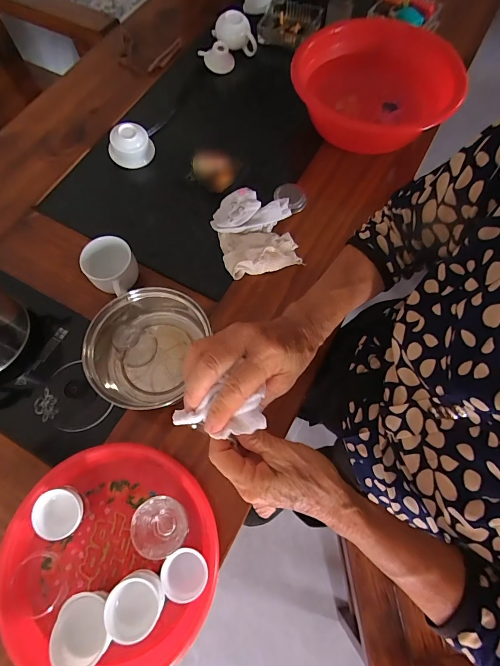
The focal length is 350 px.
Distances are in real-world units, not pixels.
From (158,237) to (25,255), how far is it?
227mm

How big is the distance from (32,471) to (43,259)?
34.1 cm

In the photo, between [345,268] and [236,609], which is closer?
[345,268]

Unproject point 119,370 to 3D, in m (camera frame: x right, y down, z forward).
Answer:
(-0.182, 0.052, 0.496)

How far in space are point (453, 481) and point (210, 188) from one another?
1.909 ft

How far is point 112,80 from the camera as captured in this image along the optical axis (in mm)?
755

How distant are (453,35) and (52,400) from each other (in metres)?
1.107

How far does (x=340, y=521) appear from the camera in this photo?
27.3 cm

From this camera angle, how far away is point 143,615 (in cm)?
37.0

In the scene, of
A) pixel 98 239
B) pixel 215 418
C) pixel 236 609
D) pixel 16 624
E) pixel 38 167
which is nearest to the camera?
pixel 215 418

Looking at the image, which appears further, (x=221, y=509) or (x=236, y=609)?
(x=236, y=609)

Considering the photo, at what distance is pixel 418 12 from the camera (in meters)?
0.728

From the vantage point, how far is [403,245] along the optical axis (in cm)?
35.7

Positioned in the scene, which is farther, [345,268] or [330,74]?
[330,74]

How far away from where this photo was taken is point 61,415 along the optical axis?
0.509m

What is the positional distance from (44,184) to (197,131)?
1.073 feet

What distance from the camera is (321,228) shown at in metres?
0.627

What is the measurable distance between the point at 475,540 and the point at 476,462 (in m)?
0.069

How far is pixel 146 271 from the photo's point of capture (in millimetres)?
599

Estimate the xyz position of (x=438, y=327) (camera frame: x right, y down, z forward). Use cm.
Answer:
(15.2, -0.4, 28.6)

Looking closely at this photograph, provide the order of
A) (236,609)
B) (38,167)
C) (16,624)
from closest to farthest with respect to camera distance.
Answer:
1. (16,624)
2. (38,167)
3. (236,609)

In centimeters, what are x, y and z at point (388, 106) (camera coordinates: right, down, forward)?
(26.8, -43.9, 68.8)

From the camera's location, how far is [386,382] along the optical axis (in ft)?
1.134
